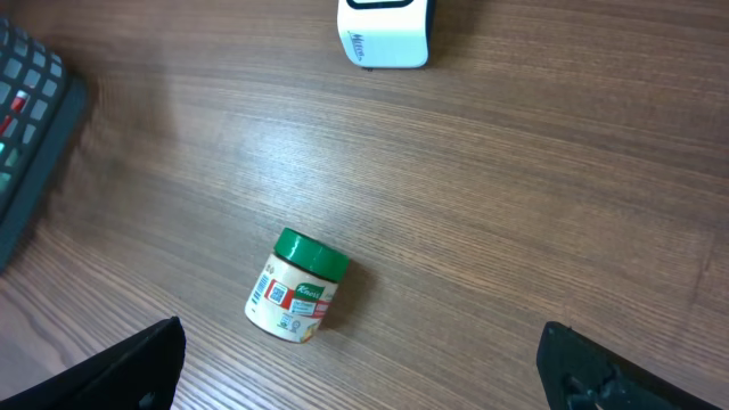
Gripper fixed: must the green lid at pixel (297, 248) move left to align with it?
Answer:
No
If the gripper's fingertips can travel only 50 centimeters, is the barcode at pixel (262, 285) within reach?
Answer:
Yes
